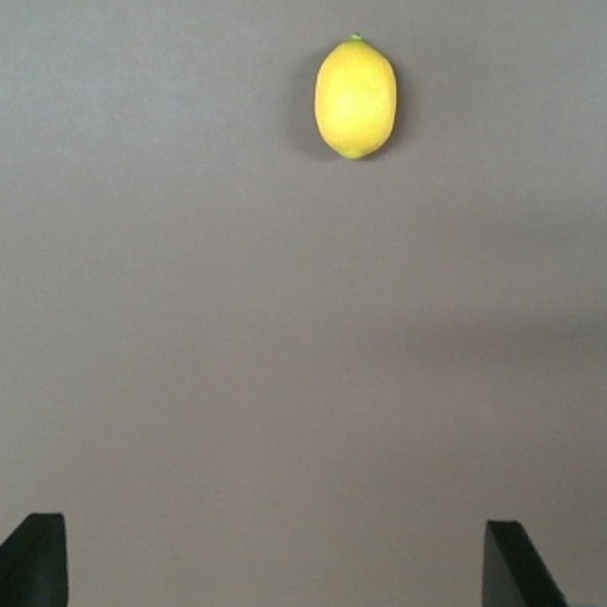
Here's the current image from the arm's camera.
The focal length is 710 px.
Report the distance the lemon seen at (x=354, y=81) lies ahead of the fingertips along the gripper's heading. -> 37.7 cm
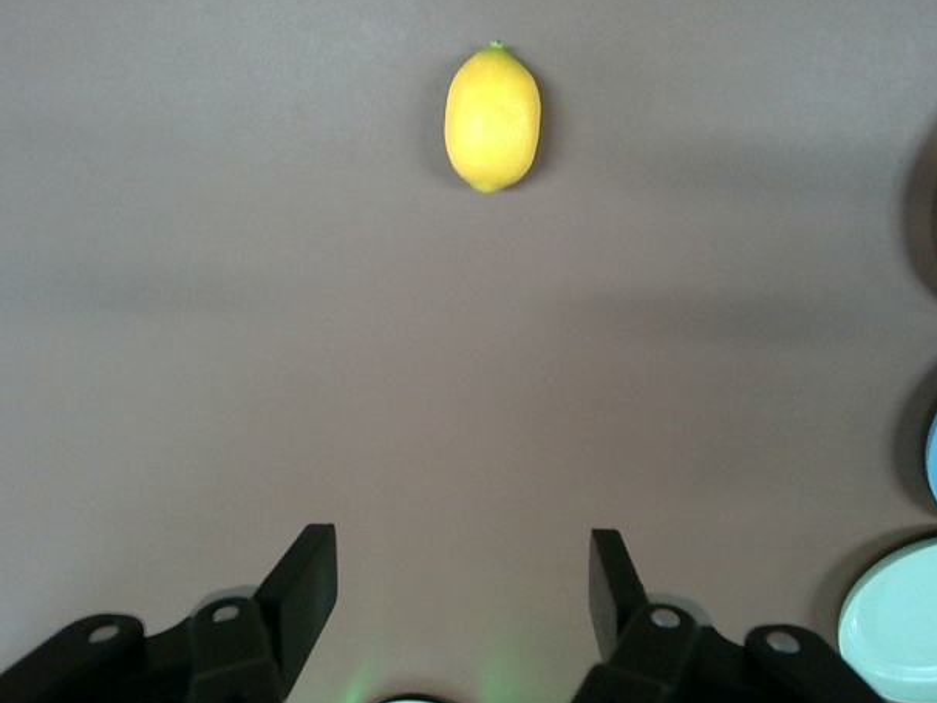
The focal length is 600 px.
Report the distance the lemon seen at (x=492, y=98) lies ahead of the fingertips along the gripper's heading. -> 22.0 cm
